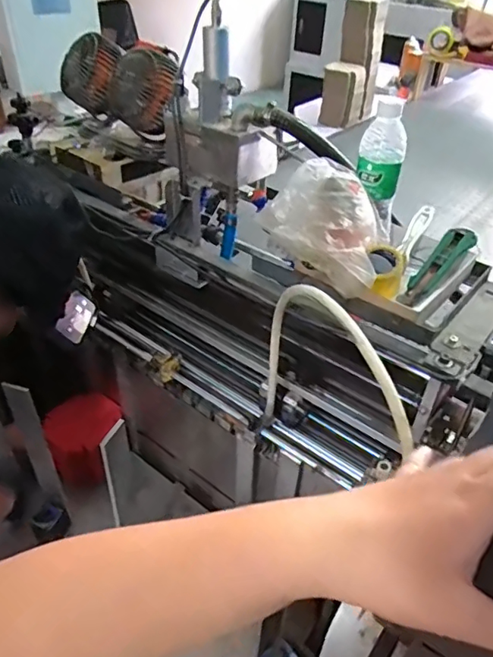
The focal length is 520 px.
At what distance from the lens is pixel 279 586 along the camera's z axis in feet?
0.832

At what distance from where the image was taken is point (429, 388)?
2.072ft

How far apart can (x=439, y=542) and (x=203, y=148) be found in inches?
25.68

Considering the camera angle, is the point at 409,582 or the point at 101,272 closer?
the point at 409,582

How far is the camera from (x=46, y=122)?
1.095 m

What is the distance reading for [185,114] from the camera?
0.739 meters

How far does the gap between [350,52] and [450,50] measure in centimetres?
46.7

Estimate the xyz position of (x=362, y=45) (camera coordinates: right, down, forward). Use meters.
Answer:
(0.369, -0.897, 1.638)

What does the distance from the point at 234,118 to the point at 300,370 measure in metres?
0.396

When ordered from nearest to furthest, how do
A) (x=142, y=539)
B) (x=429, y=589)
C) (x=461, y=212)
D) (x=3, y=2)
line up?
(x=429, y=589), (x=142, y=539), (x=3, y=2), (x=461, y=212)

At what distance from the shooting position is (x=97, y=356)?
122.9 cm

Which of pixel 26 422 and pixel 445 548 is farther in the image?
pixel 26 422

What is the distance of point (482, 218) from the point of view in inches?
53.52

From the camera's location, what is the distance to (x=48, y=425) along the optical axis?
1268 mm

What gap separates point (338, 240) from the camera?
616 millimetres

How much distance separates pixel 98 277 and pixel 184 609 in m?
0.823

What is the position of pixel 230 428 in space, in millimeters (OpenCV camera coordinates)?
(-29, 184, 953)

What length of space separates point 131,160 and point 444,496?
790 millimetres

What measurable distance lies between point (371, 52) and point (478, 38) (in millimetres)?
429

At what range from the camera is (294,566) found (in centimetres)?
25.2

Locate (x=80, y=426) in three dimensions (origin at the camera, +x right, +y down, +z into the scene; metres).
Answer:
(-0.398, 0.236, 1.243)

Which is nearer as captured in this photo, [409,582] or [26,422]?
[409,582]

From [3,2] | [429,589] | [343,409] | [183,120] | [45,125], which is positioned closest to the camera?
[429,589]
